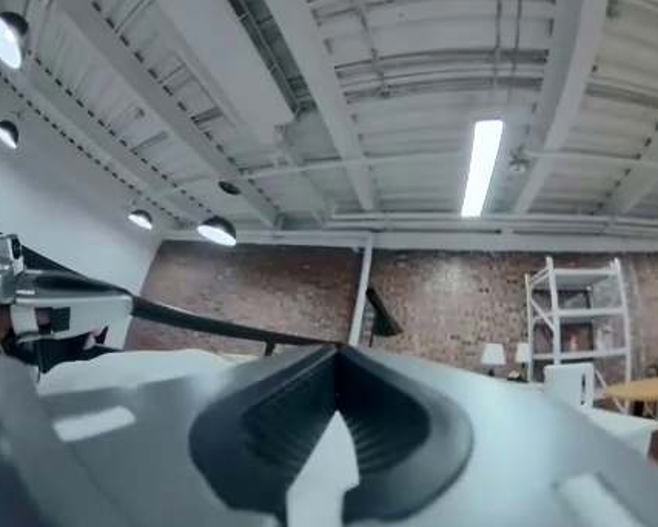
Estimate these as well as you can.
### Does the spot at pixel (395, 62) appear closer to the camera than the spot at pixel (439, 179) in this picture?
Yes.

### I'm trying to tell which is farther from the camera, the spot at pixel (312, 247) or the spot at pixel (433, 285).
Between the spot at pixel (312, 247) and the spot at pixel (433, 285), the greater distance from the camera belongs to the spot at pixel (312, 247).

### Range to the spot at pixel (373, 100)? Roughly is fine.
From where the picture was taken, the spot at pixel (373, 100) is about 1.8 metres away.

### How far into the scene is the spot at pixel (520, 207), counting from the camera? Roughly is fine.
Measured from the camera, the spot at pixel (520, 207) is 2.1 metres away.

### How far does the spot at pixel (486, 316) lie from the point of view of this shot? Roughly is fine.
The spot at pixel (486, 316) is at a depth of 2.5 metres.

### Distance of the spot at pixel (373, 100) relative to the spot at pixel (520, 207)? Roughly is fine.
distance from the spot at pixel (520, 207) to the spot at pixel (373, 100) is roughly 2.0 metres

